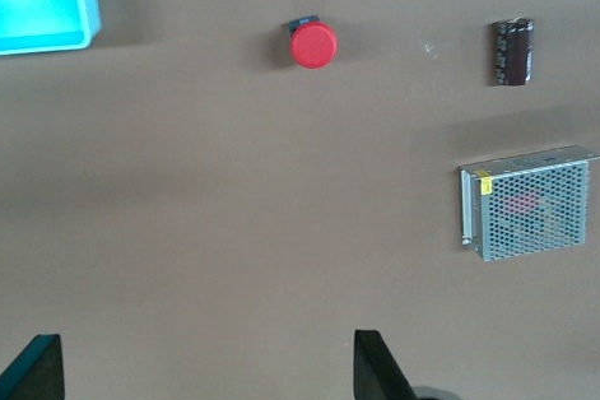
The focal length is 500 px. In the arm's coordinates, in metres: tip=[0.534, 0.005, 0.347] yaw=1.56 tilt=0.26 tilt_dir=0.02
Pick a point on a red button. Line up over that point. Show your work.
Red button: pixel (312, 43)
Spot straight below the gripper: (228, 100)
Gap right in the picture ≈ 0.072 m
Gap up in the picture ≈ 0.064 m
Picture right, in the arm's axes = (cos(yaw), sin(yaw)) = (cos(1.56), sin(1.56)) = (0.011, 1.000)
Picture up, in the arm's axes = (-sin(yaw), cos(yaw)) = (-1.000, 0.011)
Move = gap right × picture right + gap up × picture up = 0.072 × (0.011, 1.000) + 0.064 × (-1.000, 0.011) = (-0.063, 0.073) m
Goal = tip + move = (0.534, 0.005) + (-0.063, 0.073) = (0.471, 0.078) m
Length of the move = √((-0.063)² + 0.073²) = 0.096 m
Lined up already (within 0.02 m)? 0.096 ≥ 0.02, so no
